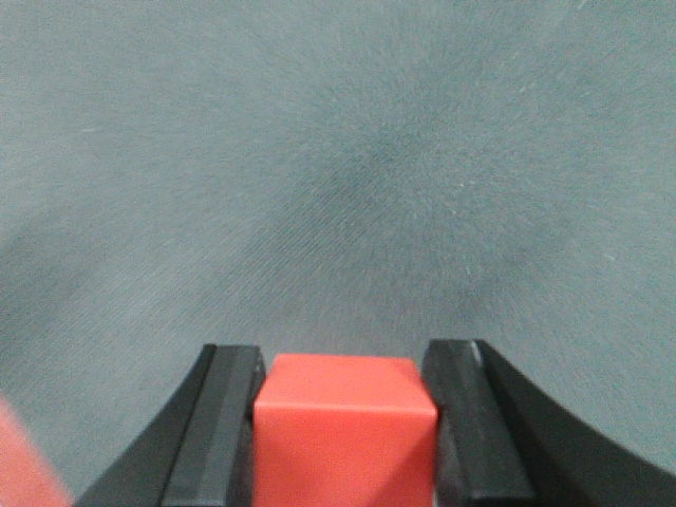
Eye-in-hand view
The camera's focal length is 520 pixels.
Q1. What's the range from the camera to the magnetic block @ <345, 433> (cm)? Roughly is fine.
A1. 10 centimetres or so.

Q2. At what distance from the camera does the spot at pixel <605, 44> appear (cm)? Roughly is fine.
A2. Looks like 30 centimetres.

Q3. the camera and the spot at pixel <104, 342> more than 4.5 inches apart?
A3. Yes.

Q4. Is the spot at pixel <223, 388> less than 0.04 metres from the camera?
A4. No.

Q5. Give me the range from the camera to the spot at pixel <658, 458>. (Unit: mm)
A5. Around 231 millimetres.

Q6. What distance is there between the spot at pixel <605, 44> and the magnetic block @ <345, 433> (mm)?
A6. It's about 290 millimetres.

